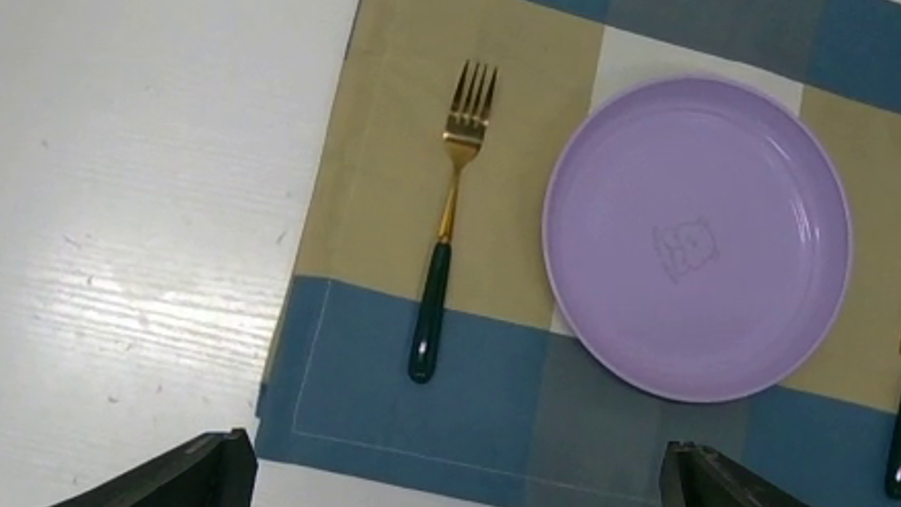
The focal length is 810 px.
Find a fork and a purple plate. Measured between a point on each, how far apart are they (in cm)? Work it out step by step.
Fork: pixel (473, 101), depth ≈ 49.0 cm
Purple plate: pixel (696, 210), depth ≈ 50.8 cm
Gap across the image ≈ 15.4 cm
Depth gap = 50.8 - 49.0 = 1.8 cm
Straight-line distance = sqrt(gap across the image^2 + depth gap^2) = sqrt(15.4^2 + 1.8^2) = 15.5 cm
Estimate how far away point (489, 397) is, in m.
0.487
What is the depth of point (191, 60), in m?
0.467
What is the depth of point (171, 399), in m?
0.460
